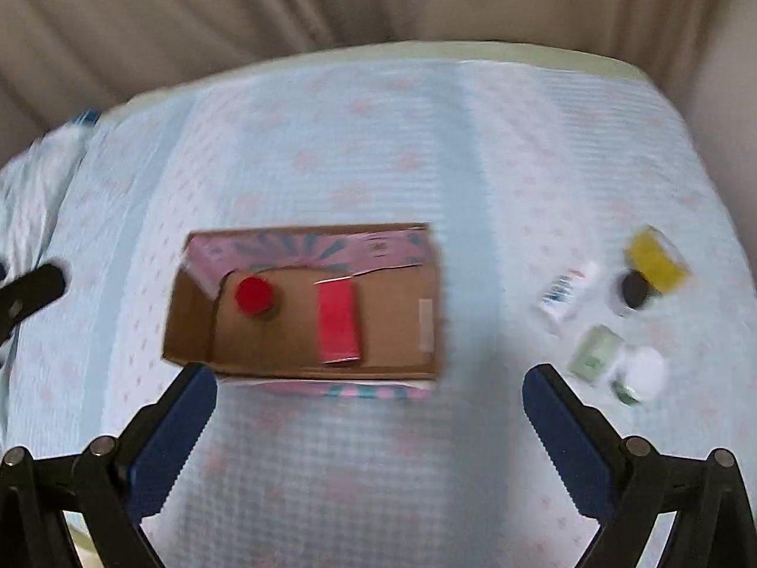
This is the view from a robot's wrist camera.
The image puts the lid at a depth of 16.6 inches.
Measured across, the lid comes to 2.0 inches.
